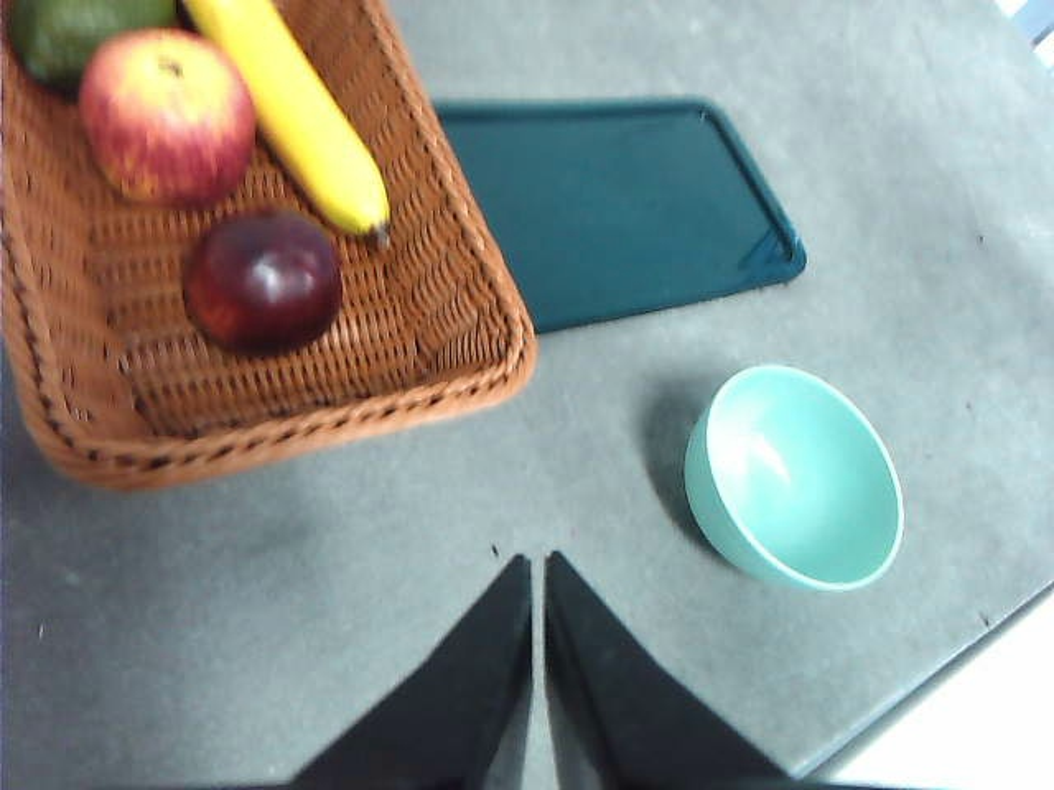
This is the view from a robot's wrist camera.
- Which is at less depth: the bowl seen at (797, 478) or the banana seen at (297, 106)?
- I'd say the banana.
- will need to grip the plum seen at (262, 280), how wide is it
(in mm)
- Approximately 63 mm.
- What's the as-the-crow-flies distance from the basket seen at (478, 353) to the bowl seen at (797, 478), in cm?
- The distance is about 21.7 cm.
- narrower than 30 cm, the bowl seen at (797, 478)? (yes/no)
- yes
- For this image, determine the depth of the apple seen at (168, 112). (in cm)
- Its depth is about 30.2 cm.
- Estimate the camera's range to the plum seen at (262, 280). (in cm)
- It's 29.3 cm away.
